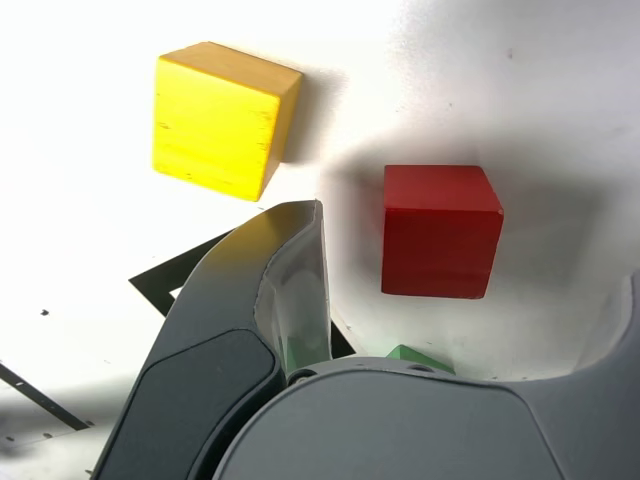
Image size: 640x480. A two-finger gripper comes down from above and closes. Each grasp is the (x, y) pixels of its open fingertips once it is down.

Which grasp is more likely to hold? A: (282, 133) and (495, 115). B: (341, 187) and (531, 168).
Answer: B

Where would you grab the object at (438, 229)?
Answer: [[356, 215], [505, 217]]

